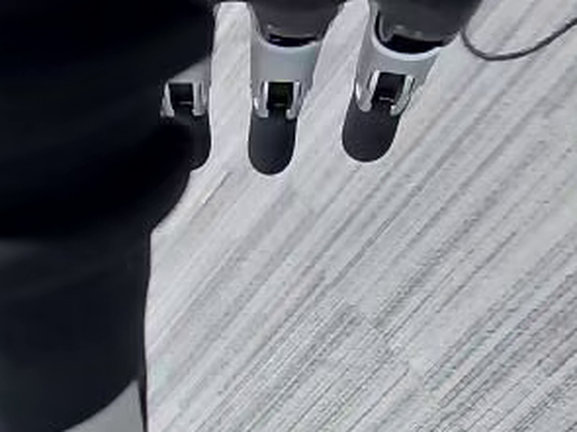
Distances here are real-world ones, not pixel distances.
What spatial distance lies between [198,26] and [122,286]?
3.6 centimetres

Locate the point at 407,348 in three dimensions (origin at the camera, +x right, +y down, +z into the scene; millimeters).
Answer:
(147, 169, 784)

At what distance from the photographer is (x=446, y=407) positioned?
2.432ft

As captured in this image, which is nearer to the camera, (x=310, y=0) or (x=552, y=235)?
(x=310, y=0)

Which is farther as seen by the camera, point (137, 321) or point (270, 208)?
point (270, 208)

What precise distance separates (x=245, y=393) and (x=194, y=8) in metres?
0.86

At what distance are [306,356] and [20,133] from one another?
824mm

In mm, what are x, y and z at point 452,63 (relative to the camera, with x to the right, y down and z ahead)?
(220, -210, 887)

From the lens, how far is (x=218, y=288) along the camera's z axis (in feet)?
3.18

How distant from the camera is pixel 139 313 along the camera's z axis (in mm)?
87

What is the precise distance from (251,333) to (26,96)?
0.88 metres

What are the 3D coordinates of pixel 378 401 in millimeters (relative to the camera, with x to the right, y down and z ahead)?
(112, 238, 781)

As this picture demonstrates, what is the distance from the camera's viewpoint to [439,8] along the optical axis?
9.9 cm

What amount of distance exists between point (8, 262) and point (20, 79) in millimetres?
20

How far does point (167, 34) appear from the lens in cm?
6.5

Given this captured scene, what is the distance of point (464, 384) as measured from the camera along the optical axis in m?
0.74

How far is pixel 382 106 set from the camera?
175mm

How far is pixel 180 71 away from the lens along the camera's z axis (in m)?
0.07

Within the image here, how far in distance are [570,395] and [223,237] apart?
0.53 m

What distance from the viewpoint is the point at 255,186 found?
99.6 centimetres
